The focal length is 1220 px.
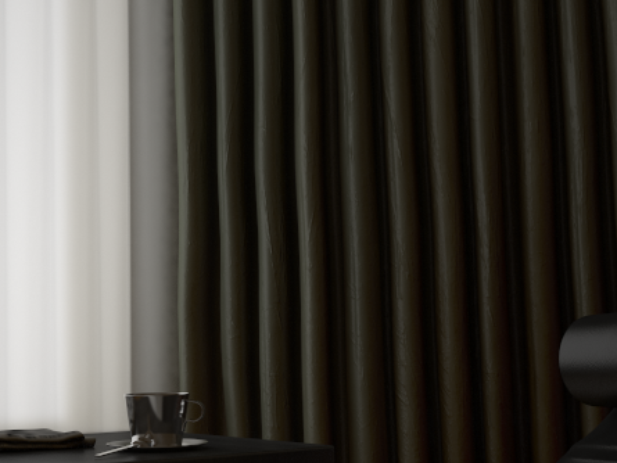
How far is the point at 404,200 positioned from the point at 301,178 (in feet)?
0.75

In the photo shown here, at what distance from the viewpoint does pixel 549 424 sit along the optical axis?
8.52ft

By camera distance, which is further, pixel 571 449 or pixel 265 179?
pixel 265 179

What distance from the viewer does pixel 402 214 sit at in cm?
264

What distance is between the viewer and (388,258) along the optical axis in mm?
2709

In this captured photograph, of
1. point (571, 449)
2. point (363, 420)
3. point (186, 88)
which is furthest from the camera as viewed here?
point (186, 88)

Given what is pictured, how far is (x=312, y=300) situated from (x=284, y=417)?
261mm

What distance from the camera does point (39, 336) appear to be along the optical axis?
2.68 metres

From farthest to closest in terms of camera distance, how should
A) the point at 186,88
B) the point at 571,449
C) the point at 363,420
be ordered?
1. the point at 186,88
2. the point at 363,420
3. the point at 571,449

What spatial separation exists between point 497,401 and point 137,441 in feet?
3.50

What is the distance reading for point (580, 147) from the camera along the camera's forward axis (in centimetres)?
261

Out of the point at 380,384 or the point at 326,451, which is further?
the point at 380,384

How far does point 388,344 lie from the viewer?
269 centimetres

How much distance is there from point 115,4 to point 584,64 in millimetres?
1083

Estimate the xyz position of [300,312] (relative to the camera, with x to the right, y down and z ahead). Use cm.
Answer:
(-2, 18, 274)

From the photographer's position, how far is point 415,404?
2.59 m

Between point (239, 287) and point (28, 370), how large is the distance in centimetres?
50

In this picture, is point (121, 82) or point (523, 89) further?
point (121, 82)

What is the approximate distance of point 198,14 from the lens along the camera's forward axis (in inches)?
111

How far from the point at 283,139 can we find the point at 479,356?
64cm

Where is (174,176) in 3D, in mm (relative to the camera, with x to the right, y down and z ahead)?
(-319, -130, 2887)

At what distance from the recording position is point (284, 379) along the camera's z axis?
8.76 ft

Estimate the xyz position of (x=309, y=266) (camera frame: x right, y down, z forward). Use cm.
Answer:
(0, 8, 265)
